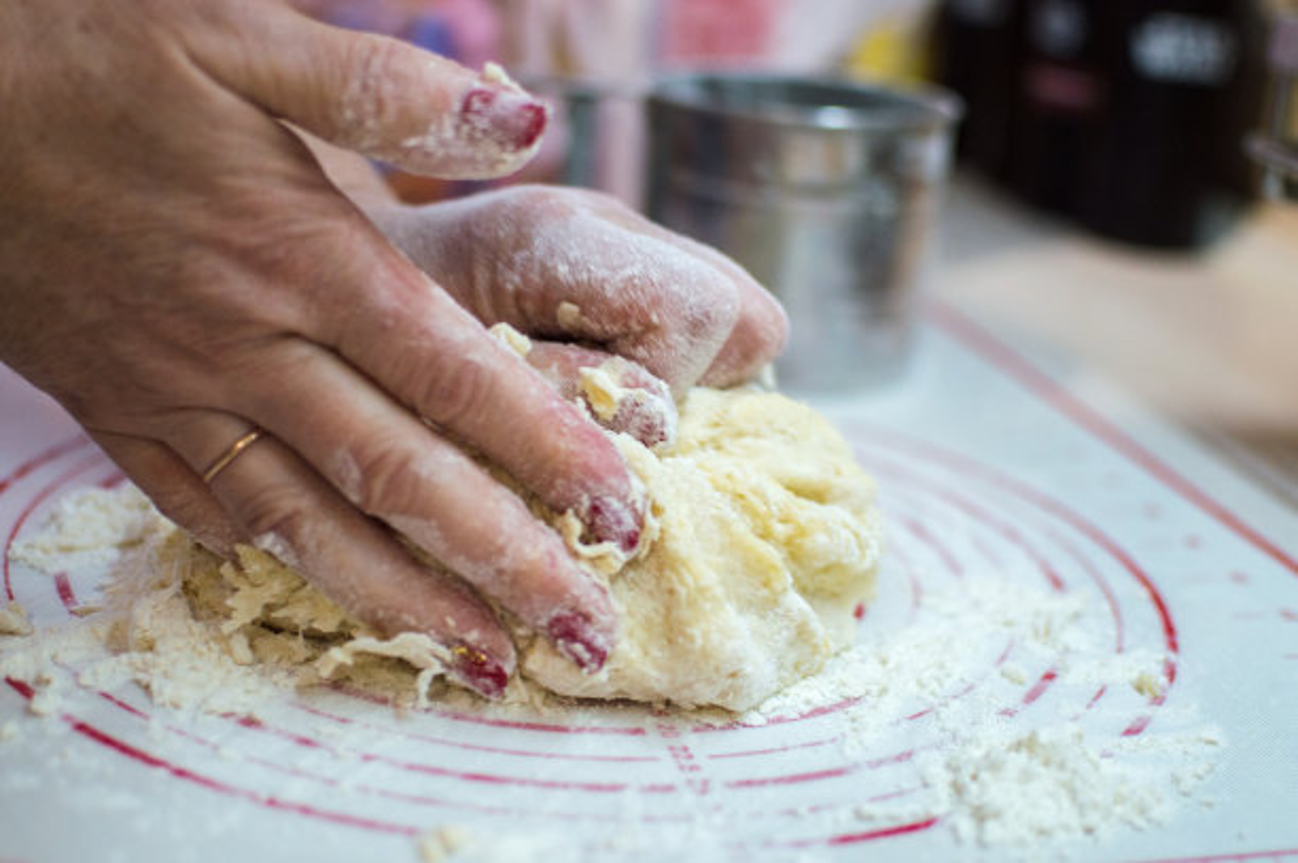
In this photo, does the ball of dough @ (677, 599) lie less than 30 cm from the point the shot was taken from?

Nope

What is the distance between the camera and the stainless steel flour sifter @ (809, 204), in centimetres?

Roughly 55.8 cm

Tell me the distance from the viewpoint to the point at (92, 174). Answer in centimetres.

Roughly 34.7 cm

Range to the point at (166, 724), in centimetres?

Roughly 37.0 cm

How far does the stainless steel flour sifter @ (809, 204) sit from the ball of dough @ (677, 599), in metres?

Roughly 0.206 m

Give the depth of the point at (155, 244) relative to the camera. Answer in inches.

Roughly 13.8 in

